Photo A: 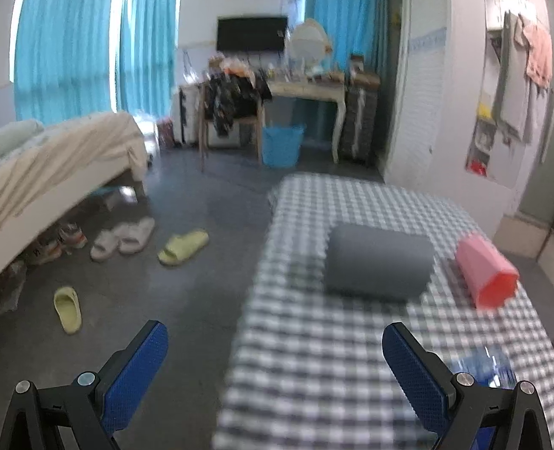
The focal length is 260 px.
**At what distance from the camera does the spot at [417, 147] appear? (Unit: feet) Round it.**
~4 feet

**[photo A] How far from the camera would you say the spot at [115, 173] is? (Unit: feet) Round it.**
~4 feet

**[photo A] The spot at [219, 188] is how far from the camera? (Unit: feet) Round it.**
~5 feet

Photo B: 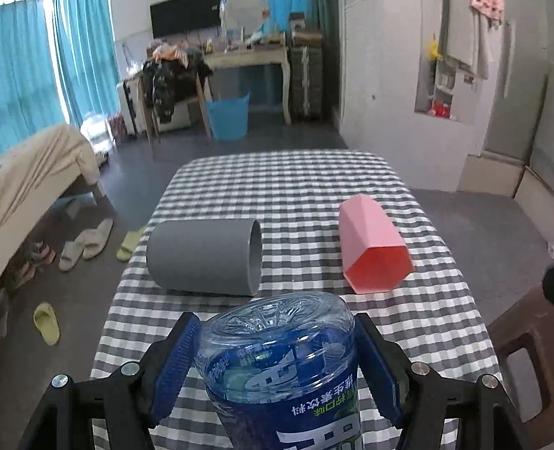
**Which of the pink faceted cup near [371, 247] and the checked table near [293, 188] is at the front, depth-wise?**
The pink faceted cup

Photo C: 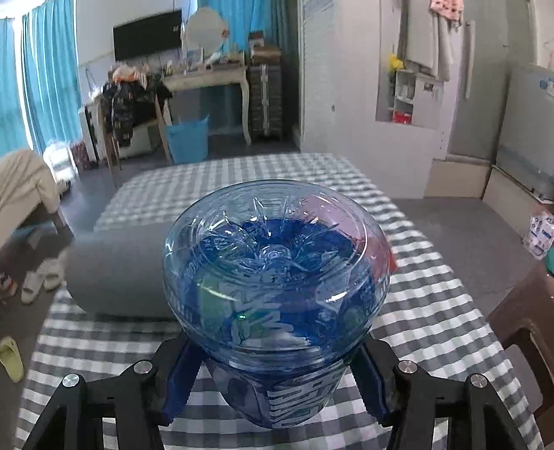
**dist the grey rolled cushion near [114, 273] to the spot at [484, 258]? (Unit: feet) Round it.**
~4 feet

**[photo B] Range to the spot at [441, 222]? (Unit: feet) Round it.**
~4 feet

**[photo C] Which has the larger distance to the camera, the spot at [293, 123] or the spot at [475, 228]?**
The spot at [293, 123]

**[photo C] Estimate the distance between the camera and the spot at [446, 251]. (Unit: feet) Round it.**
~3 feet

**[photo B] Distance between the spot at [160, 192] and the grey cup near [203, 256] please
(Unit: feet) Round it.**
~4 feet

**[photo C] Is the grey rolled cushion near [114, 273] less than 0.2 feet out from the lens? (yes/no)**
No

